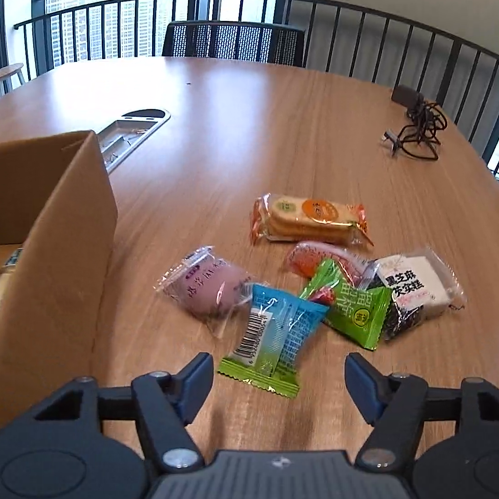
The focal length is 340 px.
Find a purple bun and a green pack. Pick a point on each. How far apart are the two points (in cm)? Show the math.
Purple bun: at (209, 289), depth ≈ 21.1 cm
Green pack: at (357, 311), depth ≈ 22.0 cm
Gap across the image ≈ 9.7 cm
Depth gap = 22.0 - 21.1 = 0.9 cm
Straight-line distance = √(gap across the image² + depth gap²) = √(9.7² + 0.9²) = 9.7 cm
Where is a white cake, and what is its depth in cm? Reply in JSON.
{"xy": [413, 289], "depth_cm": 23.8}
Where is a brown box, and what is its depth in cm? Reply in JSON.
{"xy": [66, 257], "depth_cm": 14.9}
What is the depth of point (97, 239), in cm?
19.7
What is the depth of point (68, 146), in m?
0.195
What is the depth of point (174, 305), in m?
0.227
